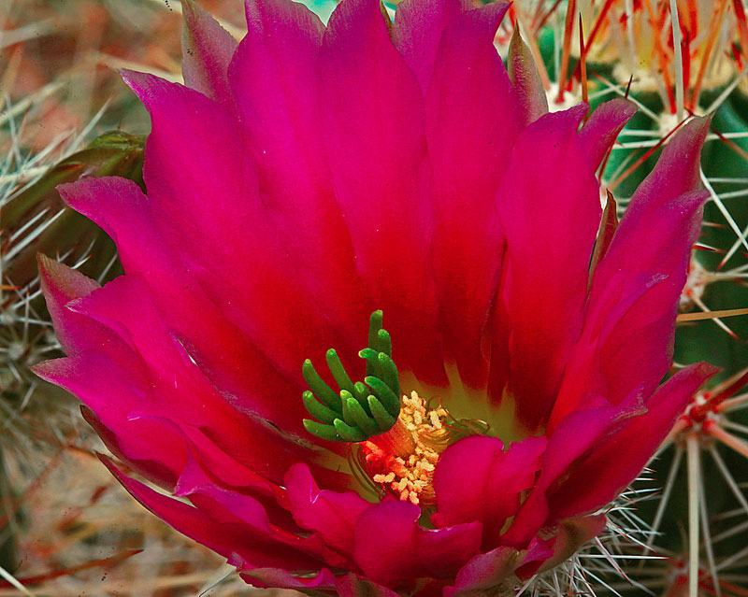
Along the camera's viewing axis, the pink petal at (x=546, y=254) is 6.1 inches out.
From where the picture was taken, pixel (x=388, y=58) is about 6.3 inches away.
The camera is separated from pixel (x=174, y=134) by 6.4 inches.
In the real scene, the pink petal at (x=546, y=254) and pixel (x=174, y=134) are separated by 1.7 inches, point to point.
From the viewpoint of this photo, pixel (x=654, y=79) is 7.5 inches away.
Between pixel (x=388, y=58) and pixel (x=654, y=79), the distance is 1.8 inches.
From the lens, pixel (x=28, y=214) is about 7.5 inches away.
